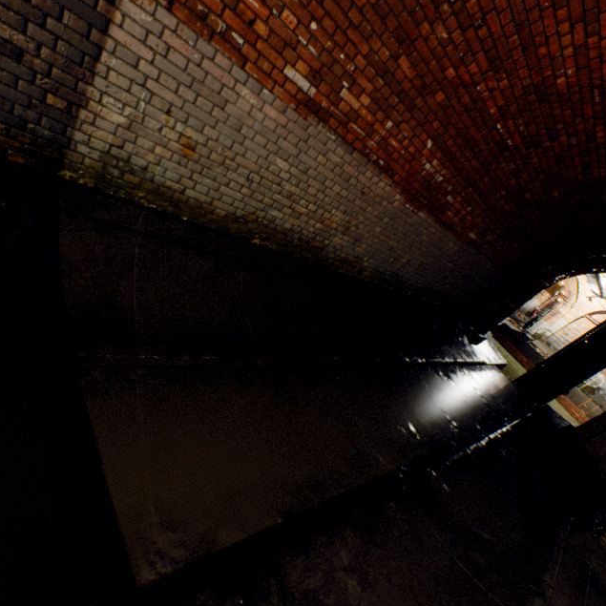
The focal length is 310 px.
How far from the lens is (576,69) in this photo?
10.7ft

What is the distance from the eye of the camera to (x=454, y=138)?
4102mm

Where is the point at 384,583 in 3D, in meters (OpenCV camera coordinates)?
(0.63, 2.17, 2.36)

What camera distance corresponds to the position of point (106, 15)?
2111mm

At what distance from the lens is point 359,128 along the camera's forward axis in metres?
3.50

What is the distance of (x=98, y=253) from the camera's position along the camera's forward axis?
285 centimetres

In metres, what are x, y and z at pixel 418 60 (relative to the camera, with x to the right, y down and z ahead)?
(1.17, -2.47, 3.10)

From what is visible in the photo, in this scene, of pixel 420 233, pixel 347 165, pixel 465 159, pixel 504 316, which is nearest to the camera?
pixel 347 165

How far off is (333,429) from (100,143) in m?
3.62

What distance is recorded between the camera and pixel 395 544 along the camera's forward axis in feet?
8.89

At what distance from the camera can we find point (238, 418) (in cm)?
286

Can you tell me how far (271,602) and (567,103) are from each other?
5.76 m

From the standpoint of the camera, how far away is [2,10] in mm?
1923

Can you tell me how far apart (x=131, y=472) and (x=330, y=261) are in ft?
12.7

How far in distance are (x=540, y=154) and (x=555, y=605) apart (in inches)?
218

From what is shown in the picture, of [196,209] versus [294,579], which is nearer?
[294,579]

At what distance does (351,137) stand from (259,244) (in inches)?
68.4

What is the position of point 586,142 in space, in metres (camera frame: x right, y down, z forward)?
(4.02, -2.28, 4.32)

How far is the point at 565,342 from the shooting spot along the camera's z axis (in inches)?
761

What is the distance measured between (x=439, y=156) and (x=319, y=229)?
6.42 feet

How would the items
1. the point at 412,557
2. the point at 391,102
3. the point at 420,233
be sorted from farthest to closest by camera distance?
the point at 420,233
the point at 391,102
the point at 412,557

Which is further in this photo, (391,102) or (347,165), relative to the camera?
(347,165)

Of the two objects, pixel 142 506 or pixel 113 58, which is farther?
pixel 113 58
